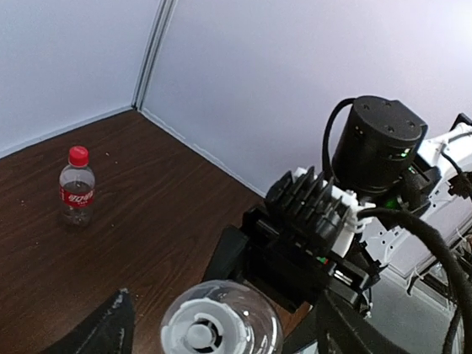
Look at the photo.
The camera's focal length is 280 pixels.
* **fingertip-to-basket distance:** not visible
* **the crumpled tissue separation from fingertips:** not found
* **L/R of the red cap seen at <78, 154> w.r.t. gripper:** left
